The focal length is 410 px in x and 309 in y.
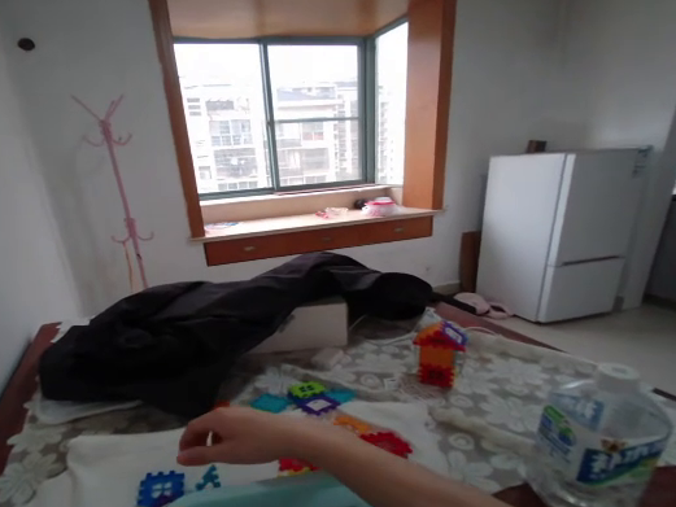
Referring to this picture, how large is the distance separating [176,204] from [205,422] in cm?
174.5

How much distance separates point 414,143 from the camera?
9.264ft

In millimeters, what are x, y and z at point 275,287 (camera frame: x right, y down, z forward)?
(-122, 89, 796)

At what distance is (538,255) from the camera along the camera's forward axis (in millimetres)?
2622

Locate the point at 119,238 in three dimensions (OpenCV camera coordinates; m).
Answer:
(-0.986, -0.090, 1.719)

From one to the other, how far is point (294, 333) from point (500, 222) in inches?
89.47

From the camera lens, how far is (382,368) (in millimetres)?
767

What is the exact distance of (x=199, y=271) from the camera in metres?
2.21

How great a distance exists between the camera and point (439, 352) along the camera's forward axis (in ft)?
2.30

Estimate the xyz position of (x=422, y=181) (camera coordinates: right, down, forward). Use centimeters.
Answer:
(53.1, -62.4, 290.6)

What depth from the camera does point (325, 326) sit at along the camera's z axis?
31.88 inches

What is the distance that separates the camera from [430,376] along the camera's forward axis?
726mm

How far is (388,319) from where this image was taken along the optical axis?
39.10 inches

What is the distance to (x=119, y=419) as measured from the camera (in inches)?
23.49

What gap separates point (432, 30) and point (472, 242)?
167.7 centimetres

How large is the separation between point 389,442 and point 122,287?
1693mm
